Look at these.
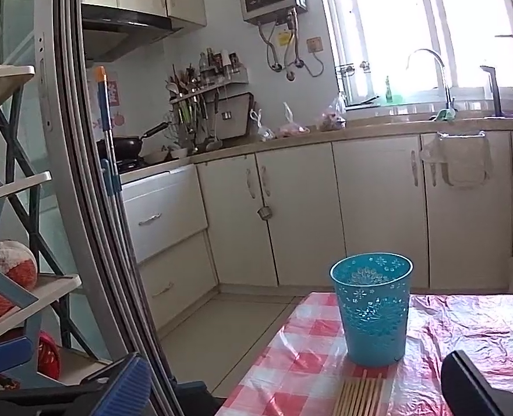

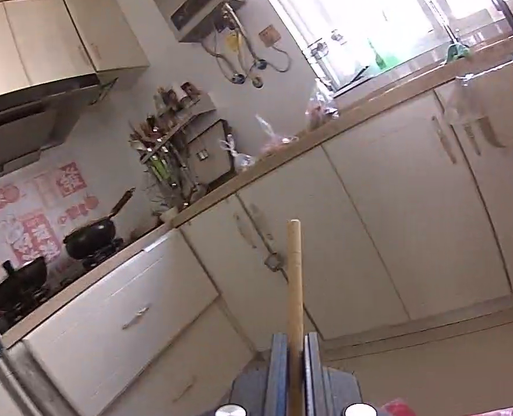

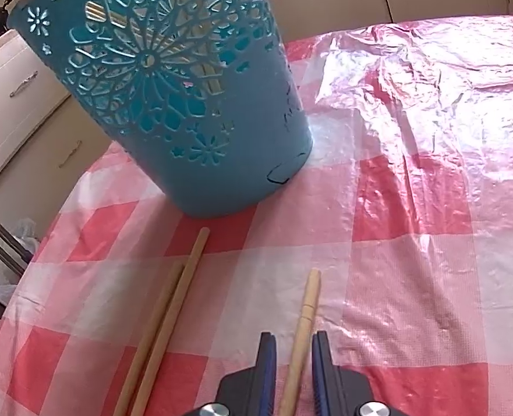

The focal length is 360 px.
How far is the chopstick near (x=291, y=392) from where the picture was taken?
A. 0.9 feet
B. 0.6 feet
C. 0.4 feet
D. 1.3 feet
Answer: C
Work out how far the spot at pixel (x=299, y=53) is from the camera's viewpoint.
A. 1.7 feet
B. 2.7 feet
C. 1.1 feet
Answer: C
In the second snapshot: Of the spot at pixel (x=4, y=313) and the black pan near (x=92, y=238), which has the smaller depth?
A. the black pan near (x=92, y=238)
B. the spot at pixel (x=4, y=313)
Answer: B
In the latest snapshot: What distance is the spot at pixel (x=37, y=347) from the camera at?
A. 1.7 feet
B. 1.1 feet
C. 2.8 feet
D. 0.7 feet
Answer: D
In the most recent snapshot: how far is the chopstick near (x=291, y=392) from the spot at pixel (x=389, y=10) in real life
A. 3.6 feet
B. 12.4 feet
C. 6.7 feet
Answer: A
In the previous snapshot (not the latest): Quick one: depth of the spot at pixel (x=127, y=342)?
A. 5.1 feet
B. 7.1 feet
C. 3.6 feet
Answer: C
